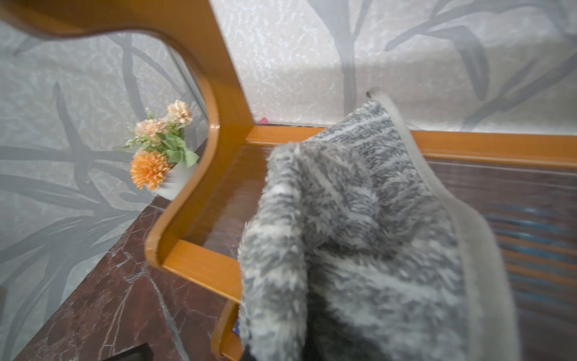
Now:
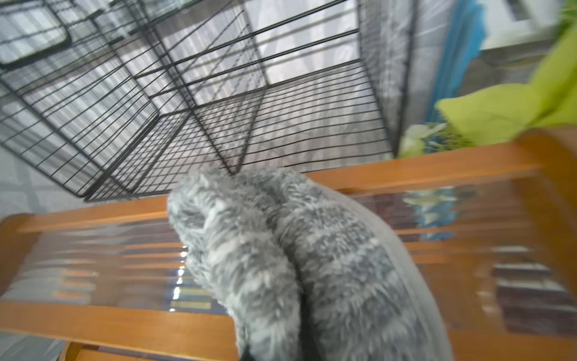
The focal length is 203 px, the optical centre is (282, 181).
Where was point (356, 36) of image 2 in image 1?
out of view
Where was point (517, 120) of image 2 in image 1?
out of view
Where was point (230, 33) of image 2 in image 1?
out of view
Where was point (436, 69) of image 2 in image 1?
out of view
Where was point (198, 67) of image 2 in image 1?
out of view
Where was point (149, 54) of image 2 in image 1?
out of view
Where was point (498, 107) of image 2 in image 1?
out of view
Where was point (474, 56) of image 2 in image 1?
out of view
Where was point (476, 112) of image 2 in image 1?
out of view
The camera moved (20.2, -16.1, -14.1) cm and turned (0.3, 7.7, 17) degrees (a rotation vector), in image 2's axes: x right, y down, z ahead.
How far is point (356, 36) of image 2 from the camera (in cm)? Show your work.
Match in image 1: out of view, so can't triangulate
Depth by eye ~ 29.0 cm
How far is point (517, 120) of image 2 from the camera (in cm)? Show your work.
Match in image 1: out of view, so can't triangulate
Depth by eye ~ 14.0 cm
